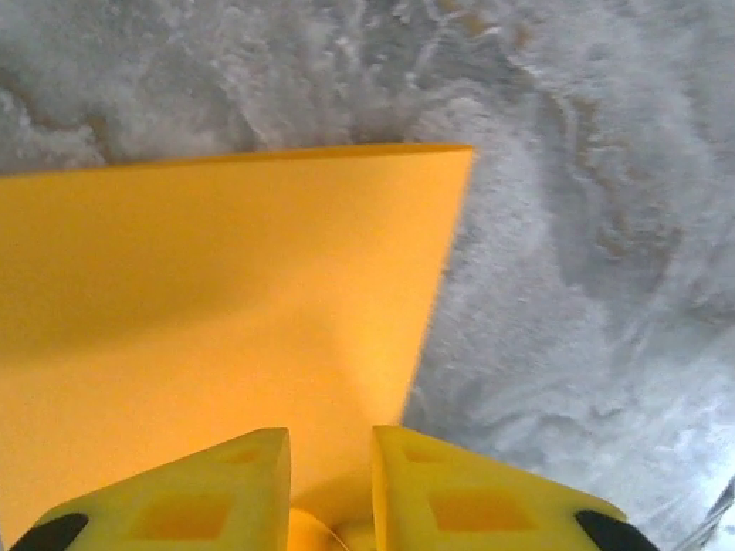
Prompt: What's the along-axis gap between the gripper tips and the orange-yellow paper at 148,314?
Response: 0.014 m

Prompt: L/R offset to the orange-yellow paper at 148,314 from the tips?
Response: 0.032 m to the left

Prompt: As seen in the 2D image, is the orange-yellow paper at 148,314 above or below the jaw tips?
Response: above

